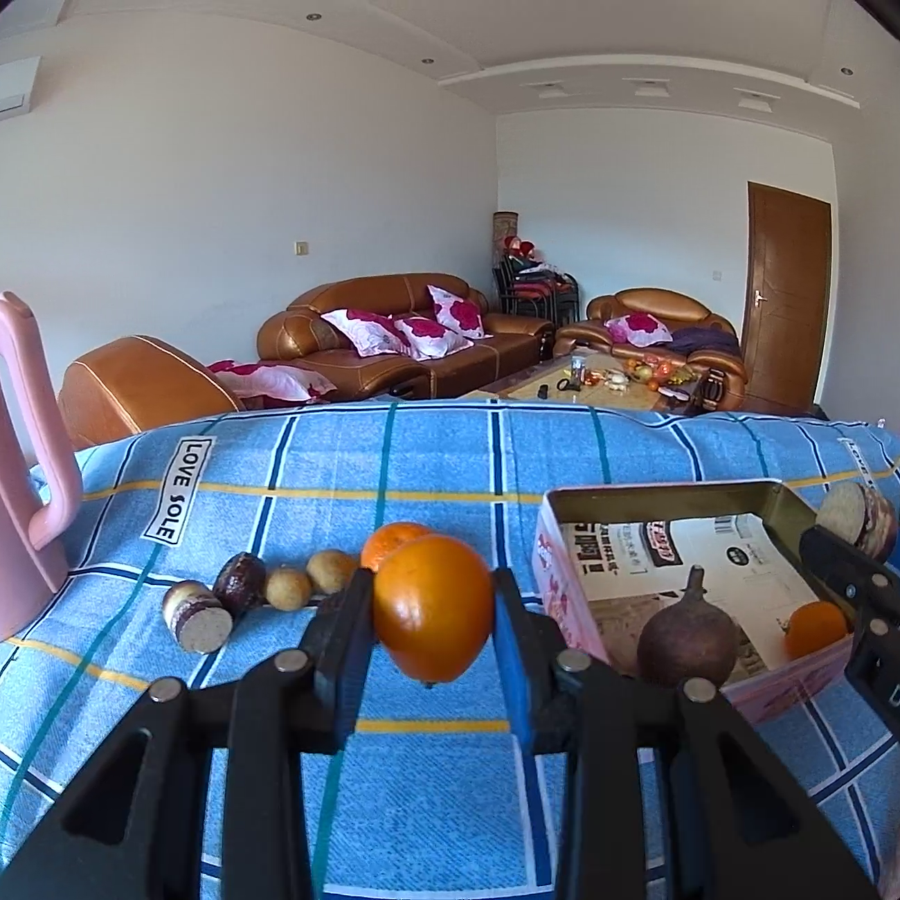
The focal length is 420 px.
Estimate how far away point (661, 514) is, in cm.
25.8
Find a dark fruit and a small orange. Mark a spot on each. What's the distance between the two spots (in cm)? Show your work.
Dark fruit: pixel (688, 639), depth ≈ 14.1 cm
Small orange: pixel (435, 598), depth ≈ 10.3 cm
Gap across the image ≈ 11.0 cm
Depth gap = 14.1 - 10.3 = 3.8 cm
Distance = √(gap across the image² + depth gap²) = √(11.0² + 3.8²) = 11.6 cm
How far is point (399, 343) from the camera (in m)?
2.210
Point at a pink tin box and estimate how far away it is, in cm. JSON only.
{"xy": [761, 698], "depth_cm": 11.5}
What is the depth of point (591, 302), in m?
3.494
